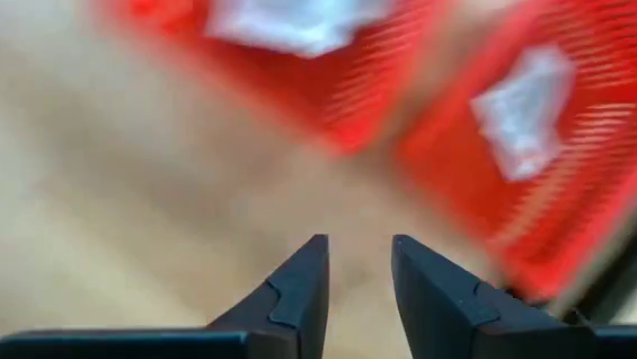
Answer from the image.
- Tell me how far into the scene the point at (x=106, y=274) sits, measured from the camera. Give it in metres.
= 0.201
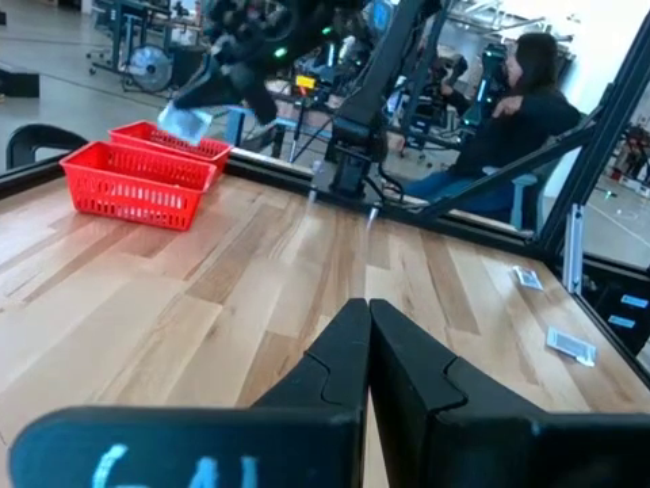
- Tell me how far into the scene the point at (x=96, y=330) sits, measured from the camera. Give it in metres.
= 0.340
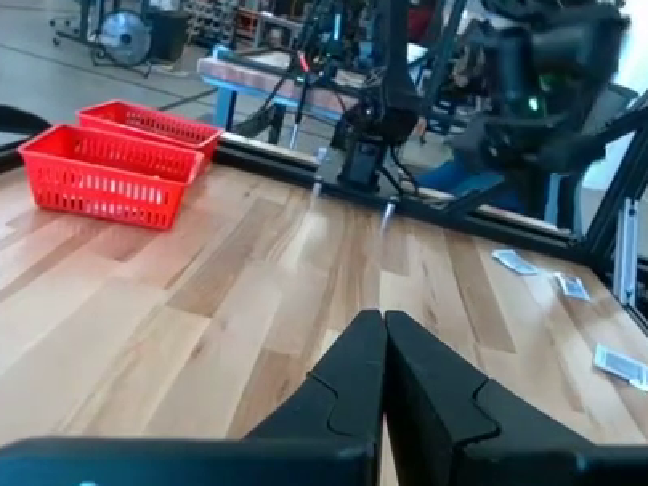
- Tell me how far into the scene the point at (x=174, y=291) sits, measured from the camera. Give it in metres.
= 0.438
